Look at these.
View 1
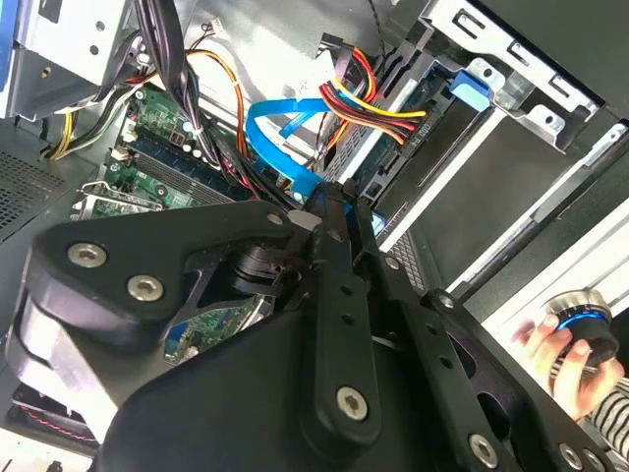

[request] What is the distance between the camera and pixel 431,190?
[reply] 19.2 cm
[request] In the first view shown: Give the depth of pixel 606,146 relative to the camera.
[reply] 16.2 cm
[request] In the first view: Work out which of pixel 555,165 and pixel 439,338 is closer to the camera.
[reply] Pixel 439,338
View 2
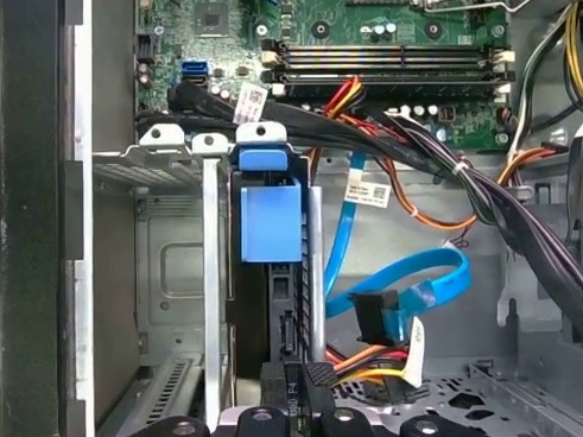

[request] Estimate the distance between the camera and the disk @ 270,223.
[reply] 16.3 cm
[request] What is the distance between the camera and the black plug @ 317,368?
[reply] 15.6 cm
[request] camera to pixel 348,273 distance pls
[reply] 32.4 cm
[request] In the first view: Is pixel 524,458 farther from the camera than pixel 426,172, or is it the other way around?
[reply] Pixel 426,172
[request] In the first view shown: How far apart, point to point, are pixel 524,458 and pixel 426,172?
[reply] 13.3 cm
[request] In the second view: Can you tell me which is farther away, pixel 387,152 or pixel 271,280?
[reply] Pixel 387,152
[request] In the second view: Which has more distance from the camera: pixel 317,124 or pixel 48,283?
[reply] Pixel 317,124
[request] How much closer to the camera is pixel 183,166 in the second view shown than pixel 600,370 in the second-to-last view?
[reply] 20.9 cm
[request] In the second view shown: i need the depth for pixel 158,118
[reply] 25.6 cm
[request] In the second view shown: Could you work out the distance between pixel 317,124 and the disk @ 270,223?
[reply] 8.8 cm
